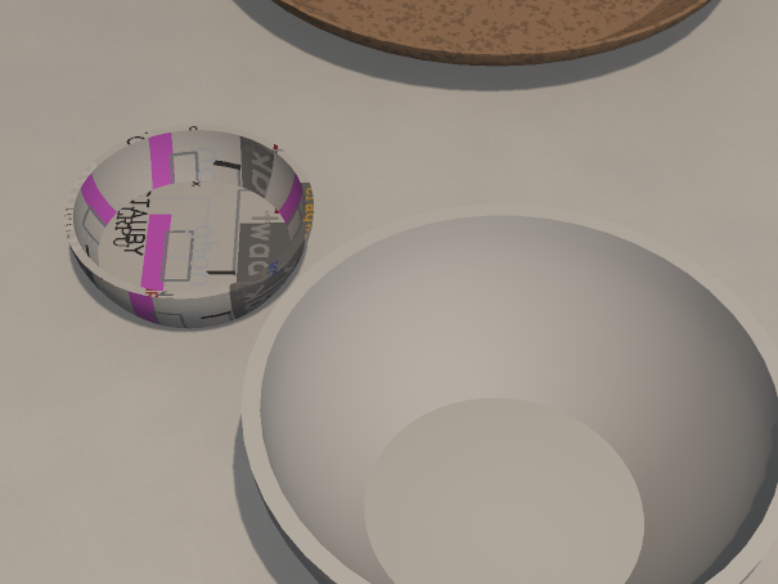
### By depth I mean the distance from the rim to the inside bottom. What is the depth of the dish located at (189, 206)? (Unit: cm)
1.2 centimetres

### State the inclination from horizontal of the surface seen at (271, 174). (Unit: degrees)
73°

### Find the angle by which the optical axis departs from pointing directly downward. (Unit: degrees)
42°

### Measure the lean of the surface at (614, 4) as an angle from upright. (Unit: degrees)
90°

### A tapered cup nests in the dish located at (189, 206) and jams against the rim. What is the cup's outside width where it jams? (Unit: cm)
4.9 centimetres

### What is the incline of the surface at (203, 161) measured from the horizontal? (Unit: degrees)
69°

